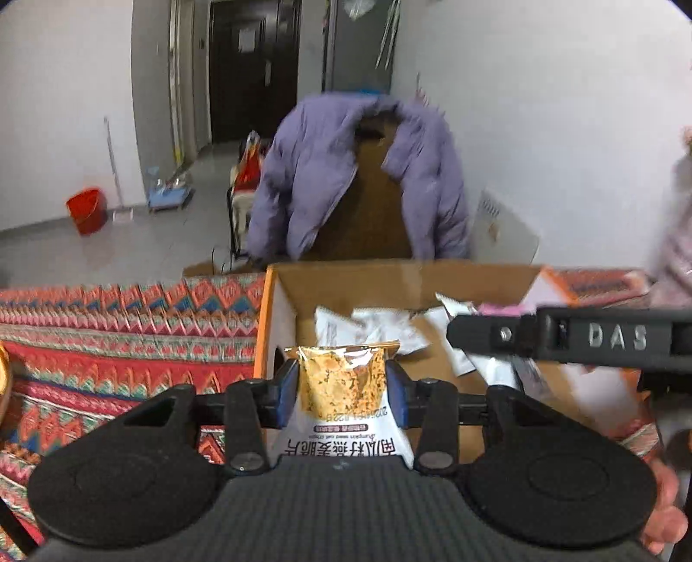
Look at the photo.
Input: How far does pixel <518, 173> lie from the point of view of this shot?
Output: About 102.4 cm
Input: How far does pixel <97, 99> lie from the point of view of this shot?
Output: About 151.6 cm
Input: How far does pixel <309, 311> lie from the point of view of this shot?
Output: About 33.7 cm
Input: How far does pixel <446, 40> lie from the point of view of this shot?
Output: About 133.2 cm
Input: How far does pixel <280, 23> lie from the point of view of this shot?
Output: About 300.2 cm
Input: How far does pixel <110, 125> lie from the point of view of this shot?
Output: About 167.4 cm
